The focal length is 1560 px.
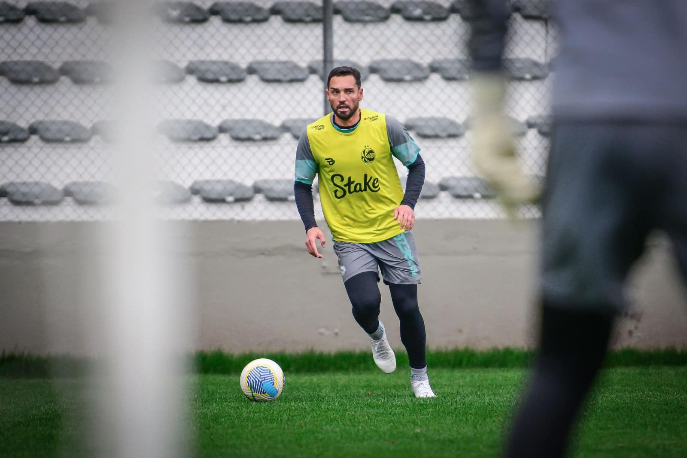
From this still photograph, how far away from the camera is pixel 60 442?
6.96 meters

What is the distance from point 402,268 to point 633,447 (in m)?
3.34

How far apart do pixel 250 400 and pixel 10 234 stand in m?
5.23

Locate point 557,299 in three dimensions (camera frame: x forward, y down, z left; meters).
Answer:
(3.20, 0.14, -0.44)

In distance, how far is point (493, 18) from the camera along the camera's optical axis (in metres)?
3.27

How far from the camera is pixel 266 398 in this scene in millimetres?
9297

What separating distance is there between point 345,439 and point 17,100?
321 inches

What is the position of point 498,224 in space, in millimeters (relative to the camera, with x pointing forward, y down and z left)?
(14203, -41, -1416)

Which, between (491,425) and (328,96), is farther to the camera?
(328,96)

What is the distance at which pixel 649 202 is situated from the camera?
3.06 metres

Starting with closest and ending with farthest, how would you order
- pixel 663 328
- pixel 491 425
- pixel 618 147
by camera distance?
pixel 618 147 < pixel 491 425 < pixel 663 328

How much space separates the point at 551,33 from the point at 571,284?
37.3ft

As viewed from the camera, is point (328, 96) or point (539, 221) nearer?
point (539, 221)

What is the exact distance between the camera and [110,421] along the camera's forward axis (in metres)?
5.82

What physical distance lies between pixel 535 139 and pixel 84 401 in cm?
698

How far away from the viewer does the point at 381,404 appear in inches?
354

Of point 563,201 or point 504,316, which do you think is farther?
point 504,316

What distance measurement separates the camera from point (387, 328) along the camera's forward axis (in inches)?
548

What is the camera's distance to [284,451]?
21.1 feet

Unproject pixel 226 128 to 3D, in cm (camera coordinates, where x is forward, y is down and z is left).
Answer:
(1422, -92, 107)

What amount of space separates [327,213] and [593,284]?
23.1 feet

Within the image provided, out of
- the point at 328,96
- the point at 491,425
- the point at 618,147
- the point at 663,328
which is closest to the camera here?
the point at 618,147

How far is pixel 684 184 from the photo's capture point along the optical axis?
2967mm
